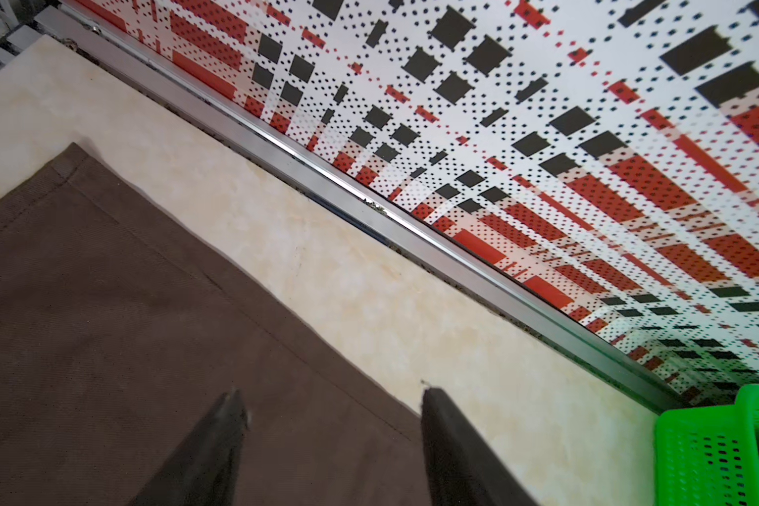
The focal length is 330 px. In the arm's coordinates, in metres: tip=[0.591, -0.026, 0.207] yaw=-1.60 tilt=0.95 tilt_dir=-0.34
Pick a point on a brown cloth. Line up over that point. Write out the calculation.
Brown cloth: pixel (43, 357)
Spot straight below the gripper: (235, 388)
Gap right in the picture ≈ -0.125 m
Gap up in the picture ≈ 0.018 m
Picture right, in the arm's axes = (cos(yaw), sin(yaw)) = (cos(-1.60), sin(-1.60)) = (-0.029, -1.000)
Picture up, in the arm's axes = (-sin(yaw), cos(yaw)) = (1.000, -0.029)
Move = gap right · picture right + gap up · picture up = -0.125 · (-0.029, -1.000) + 0.018 · (1.000, -0.029) = (0.022, 0.124) m
New position = tip + move = (0.591, -0.026) + (0.022, 0.124) = (0.613, 0.098) m
Length of the move = √(0.022² + 0.124²) = 0.126 m
Lined up to begin with (within 0.02 m)? 0.126 ≥ 0.02, so no
